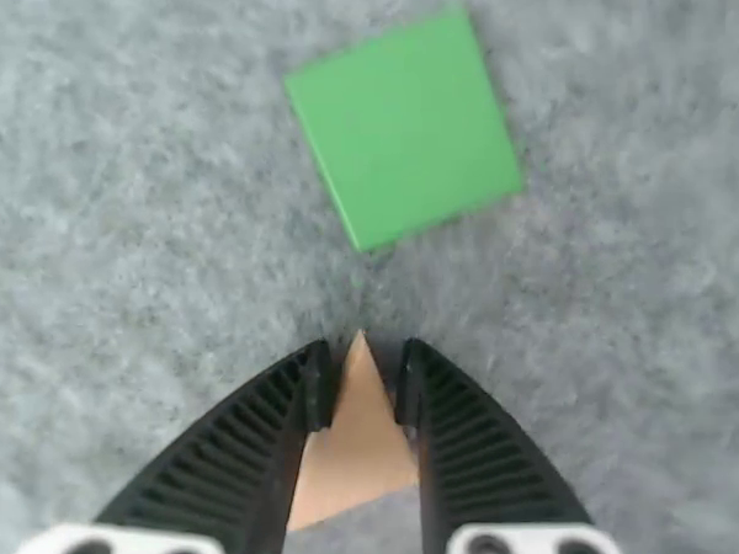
i need the depth for the point at (x=248, y=337)
In inches, please. Roughly is fine. Answer in a sentence. In this image, the depth of the point at (x=248, y=337) is roughly 5 inches.
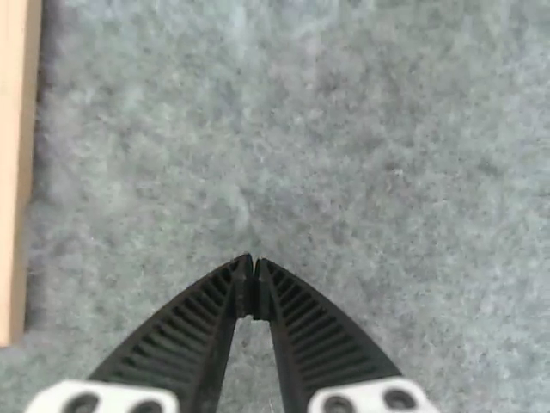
i need the depth for the point at (x=324, y=348)
In inches, please. Roughly is fine. Answer in a sentence. In this image, the depth of the point at (x=324, y=348) is roughly 3 inches.
